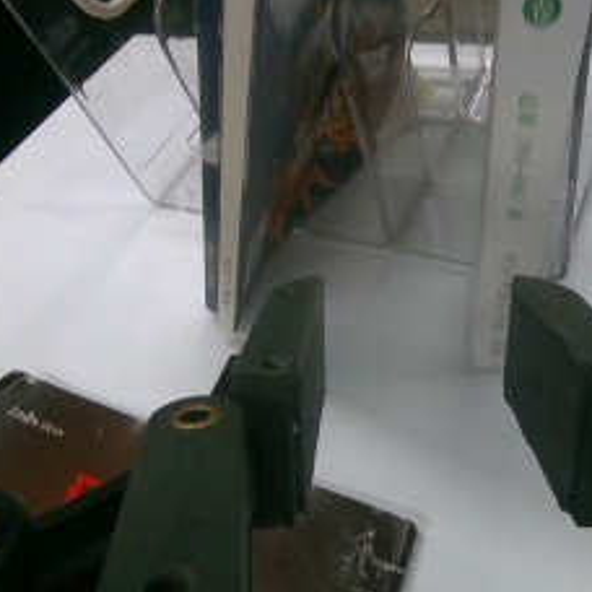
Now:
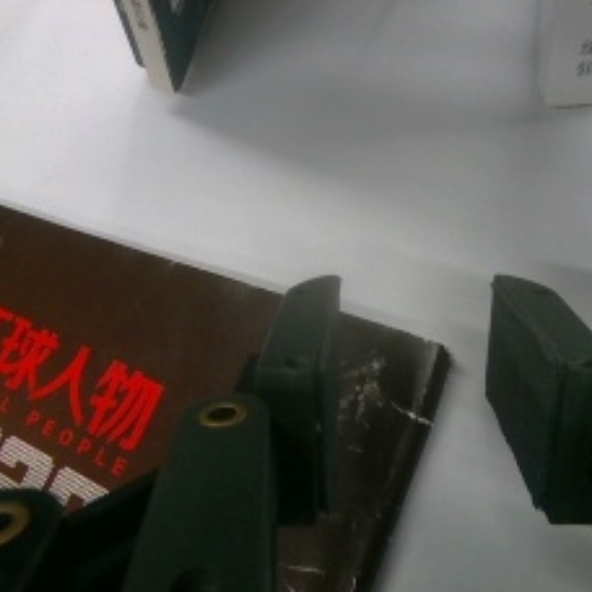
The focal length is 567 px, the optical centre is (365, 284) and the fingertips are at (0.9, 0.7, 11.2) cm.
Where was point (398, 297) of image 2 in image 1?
[383, 486]
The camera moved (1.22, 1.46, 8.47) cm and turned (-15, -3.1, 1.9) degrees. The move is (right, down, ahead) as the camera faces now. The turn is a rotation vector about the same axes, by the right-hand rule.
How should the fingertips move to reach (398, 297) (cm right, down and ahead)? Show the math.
Match in image 1: (383, 486)
Lens distortion: small
With the camera's turn undone = (383, 486) rotated by (15, 3.1, -1.9) degrees = (416, 329)
Disparity in y = 329 − 297 = 32 px
Pixels from centre = 329 − 284 = 45 px
Depth = (focal length × move down − pixels from centre × move ahead) ÷ disparity = (567 × 1.46 − 45 × 8.47) ÷ 32 = (827.82 − 381.15) ÷ 32 = 446.67 ÷ 32 = 14.0 cm
Right of the camera = (x − centre x) × depth ÷ focal length = (398 − 365) × 14.0 ÷ 567 = 0.8 cm
Down from the camera = (y − centre y) × depth ÷ focal length = (297 − 284) × 14.0 ÷ 567 = 0.3 cm
From the fingertips = (right, down, depth) − fingertips = (0.8, 0.3, 14.0) − (0.9, 0.7, 11.2) = (-0.1, -0.4, 2.8) cm
Between the fingers? no
